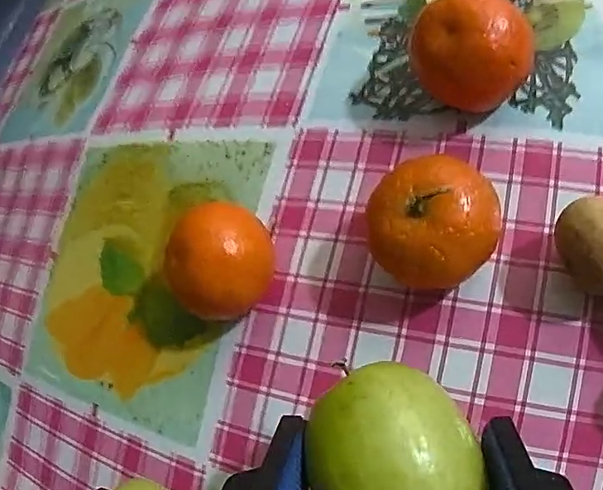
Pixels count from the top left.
Q1. Where along the depth axis is point (404, 313), counting from the camera (cm)? Use a full sentence.
A1. Point (404, 313) lies at roughly 14.5 centimeters from the camera.

Q2. Point (11, 255) and point (327, 93): distance (cm)? Use a full sentence.
A2. Point (327, 93) lies at a distance from point (11, 255) of about 19.0 centimeters.

Q3. Point (327, 93) — depth (cm)? Use a full sentence.
A3. The distance from the camera to point (327, 93) comes out to 18.6 centimeters.

Q4. depth of point (192, 115)
Answer in cm. Use a full sentence.
A4. Along the camera's viewing axis, point (192, 115) is 21.4 centimeters out.

Q5. Which object lies further away from the lens, point (547, 102) or point (11, 255)? Use a full sentence.
A5. Seen from the camera, of point (547, 102) and point (11, 255) the further one is point (11, 255).

Q6. What's the distance to point (586, 80) from the camera position (cm)? Use a full sentence.
A6. Relative to the camera, point (586, 80) sits at a depth of 14.4 centimeters.

Q7. what is distance between point (547, 102) and point (528, 247)
Answer in cm. Use a full sentence.
A7. Taking depth into account, point (547, 102) and point (528, 247) are 5.2 centimeters apart.

